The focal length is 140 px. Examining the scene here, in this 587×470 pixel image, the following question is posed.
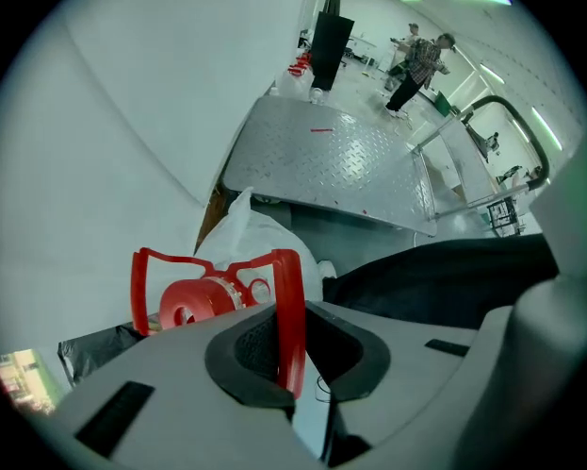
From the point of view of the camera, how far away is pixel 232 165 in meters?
0.500

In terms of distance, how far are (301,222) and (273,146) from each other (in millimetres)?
366

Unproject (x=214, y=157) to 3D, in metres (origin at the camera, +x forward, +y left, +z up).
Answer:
(0.458, 0.300, 0.295)

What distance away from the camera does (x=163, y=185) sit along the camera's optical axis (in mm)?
284

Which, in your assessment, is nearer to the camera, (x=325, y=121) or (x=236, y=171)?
(x=236, y=171)

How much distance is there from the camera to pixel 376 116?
1542 mm

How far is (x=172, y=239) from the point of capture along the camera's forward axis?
0.366m

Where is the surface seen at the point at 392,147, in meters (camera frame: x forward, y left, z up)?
(0.671, -0.594, 0.521)

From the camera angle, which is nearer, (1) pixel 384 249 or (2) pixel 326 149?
(2) pixel 326 149

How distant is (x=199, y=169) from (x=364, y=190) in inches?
25.39

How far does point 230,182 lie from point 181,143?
222 millimetres

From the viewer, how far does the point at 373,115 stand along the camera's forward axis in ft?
5.029

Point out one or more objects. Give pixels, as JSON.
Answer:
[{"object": "red cap", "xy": [192, 303]}, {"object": "red carrying handle", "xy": [290, 313]}]

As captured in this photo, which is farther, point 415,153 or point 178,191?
point 415,153

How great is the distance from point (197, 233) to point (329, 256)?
588 millimetres

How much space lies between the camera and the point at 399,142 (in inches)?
27.85

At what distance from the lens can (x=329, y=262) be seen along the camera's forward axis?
0.649 meters

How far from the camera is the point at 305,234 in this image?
682mm
